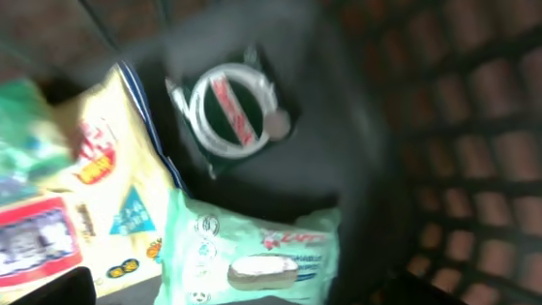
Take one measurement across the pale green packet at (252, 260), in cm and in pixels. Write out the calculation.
Real span ≈ 11.7 cm
Opposite edges: (161, 250), (336, 271)
Apparent span = √((336 − 161)² + (271 − 250)²) = 176 px
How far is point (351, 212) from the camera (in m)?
0.237
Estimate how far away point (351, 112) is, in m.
0.229
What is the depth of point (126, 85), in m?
0.182
